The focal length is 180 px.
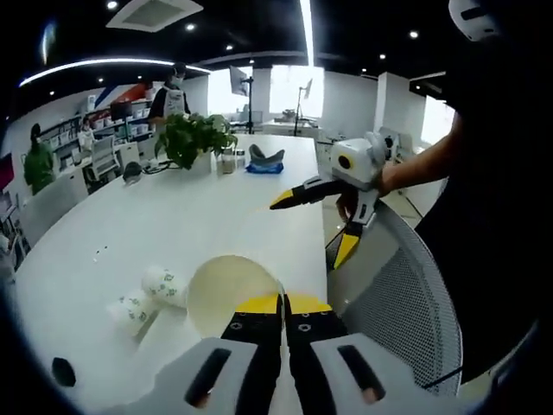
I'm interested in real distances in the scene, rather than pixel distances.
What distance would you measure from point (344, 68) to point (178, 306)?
20.684 ft

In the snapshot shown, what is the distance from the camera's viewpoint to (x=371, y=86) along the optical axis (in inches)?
166.83

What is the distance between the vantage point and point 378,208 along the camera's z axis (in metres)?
0.323

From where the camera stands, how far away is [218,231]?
45.9cm

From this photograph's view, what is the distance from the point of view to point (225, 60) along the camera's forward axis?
4.096 metres

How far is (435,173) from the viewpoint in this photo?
268 mm

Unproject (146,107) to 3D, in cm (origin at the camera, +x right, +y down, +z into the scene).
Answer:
(-434.4, -321.3, 405.2)

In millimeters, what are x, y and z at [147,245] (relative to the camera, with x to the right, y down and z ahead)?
(-348, 101, 376)

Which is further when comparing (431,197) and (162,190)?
(431,197)

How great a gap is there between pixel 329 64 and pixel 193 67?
4.242m

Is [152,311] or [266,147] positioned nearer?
[152,311]

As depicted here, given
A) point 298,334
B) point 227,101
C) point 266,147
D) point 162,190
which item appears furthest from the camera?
point 227,101

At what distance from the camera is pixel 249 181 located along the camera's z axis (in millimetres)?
750

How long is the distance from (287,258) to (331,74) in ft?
19.472

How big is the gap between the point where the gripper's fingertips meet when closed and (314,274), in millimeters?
257

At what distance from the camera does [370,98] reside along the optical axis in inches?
173.47

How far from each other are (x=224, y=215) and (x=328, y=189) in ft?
1.107

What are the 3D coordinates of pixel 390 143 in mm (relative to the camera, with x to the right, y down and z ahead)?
(1987, -1160, 2745)

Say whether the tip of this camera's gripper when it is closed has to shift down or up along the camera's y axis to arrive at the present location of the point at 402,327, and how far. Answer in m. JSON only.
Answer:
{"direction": "down", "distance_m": 0.122}

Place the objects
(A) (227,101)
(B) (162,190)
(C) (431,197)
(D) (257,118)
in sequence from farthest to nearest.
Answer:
(A) (227,101) → (D) (257,118) → (C) (431,197) → (B) (162,190)

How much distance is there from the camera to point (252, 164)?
82.9cm

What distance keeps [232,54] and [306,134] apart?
139.89 inches

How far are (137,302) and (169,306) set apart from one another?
0.228ft

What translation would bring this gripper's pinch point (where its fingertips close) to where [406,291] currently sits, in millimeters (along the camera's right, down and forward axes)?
(190, 76, 79)

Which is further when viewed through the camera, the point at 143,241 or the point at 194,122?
the point at 194,122

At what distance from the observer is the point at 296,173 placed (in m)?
0.855

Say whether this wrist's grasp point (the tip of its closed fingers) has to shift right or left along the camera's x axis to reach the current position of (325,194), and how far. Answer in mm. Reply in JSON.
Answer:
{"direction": "right", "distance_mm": 79}
